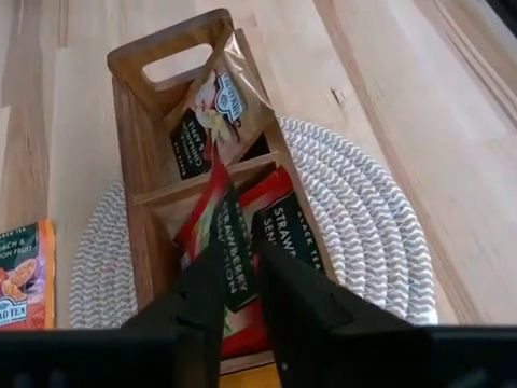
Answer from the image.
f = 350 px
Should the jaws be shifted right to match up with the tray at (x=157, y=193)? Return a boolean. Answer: False
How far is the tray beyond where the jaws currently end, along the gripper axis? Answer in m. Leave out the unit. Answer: 0.057
